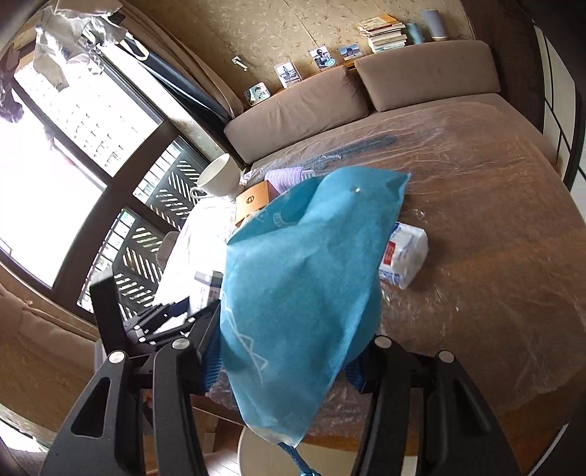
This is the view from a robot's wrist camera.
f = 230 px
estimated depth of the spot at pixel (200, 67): 1.027 m
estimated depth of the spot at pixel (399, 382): 0.057 m
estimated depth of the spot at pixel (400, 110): 0.945 m
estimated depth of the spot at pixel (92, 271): 0.861 m
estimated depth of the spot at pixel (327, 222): 0.071 m
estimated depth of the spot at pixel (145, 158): 1.095 m
